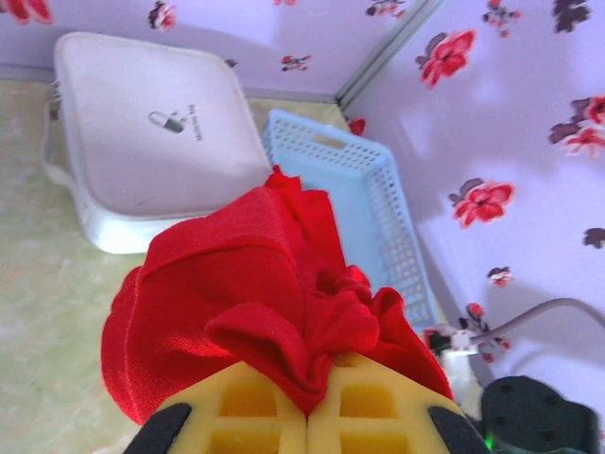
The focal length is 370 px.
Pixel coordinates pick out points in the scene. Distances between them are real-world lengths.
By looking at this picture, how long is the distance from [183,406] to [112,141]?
39.4 cm

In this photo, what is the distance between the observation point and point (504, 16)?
23.60 inches

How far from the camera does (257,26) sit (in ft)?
1.93

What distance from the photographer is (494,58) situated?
0.62 meters

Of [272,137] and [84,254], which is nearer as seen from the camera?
[84,254]

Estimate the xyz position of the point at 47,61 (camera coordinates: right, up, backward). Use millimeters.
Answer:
(-340, 219, -490)

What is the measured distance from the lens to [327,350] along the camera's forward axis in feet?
0.26

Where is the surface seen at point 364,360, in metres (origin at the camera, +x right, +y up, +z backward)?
(0.014, -0.029, -0.081)

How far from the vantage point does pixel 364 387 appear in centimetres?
7.1

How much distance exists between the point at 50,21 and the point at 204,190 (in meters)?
0.29

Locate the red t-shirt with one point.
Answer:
[245, 284]

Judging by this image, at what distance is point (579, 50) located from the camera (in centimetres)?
53.6

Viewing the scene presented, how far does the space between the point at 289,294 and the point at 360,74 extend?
80.2 cm

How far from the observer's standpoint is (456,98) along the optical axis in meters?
0.68

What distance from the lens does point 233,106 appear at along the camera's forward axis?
0.51 meters

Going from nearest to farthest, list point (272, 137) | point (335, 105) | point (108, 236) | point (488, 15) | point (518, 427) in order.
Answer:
point (518, 427)
point (108, 236)
point (272, 137)
point (488, 15)
point (335, 105)

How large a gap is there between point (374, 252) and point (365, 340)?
1.958 ft

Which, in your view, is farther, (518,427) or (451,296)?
(451,296)
